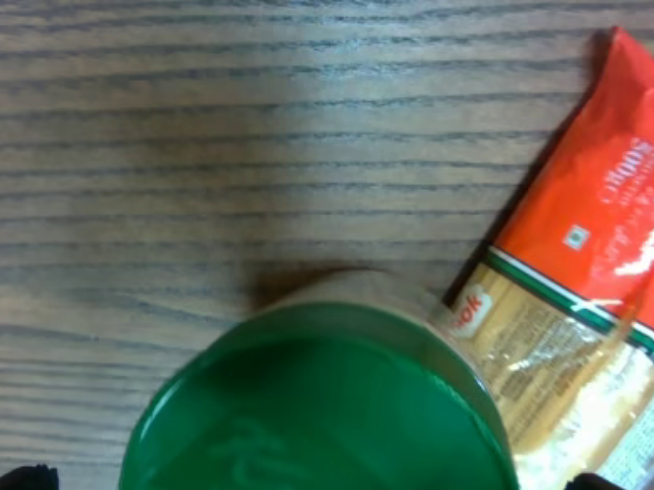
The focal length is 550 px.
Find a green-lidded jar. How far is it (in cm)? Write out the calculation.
Position in the image: (319, 485)
Opposite edges: (133, 437), (505, 437)
Span in the image = 505 - 133 = 372 px
Physical span ≈ 5.9 cm
Depth = focal length * physical span / span in the image = 550 * 5.9 / 372 = 8.7 cm
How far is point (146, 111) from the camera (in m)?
0.146
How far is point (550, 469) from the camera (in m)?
0.151
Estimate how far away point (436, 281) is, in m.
0.169
